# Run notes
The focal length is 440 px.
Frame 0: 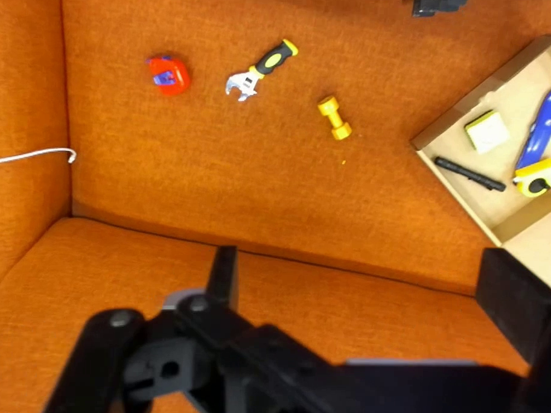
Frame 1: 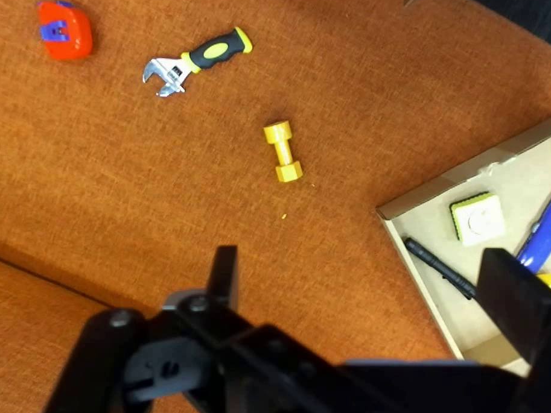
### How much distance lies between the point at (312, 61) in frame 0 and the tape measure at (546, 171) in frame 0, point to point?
Roughly 41.9 cm.

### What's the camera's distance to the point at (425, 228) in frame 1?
54.5 cm.

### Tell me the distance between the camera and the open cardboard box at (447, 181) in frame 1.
I'd estimate 50.4 cm.

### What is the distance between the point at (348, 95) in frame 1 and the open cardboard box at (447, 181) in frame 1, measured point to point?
Around 15.0 cm.

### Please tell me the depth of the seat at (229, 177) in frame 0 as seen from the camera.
That's 81.9 cm.

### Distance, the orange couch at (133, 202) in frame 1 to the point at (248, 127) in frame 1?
Estimated: 17.7 cm.

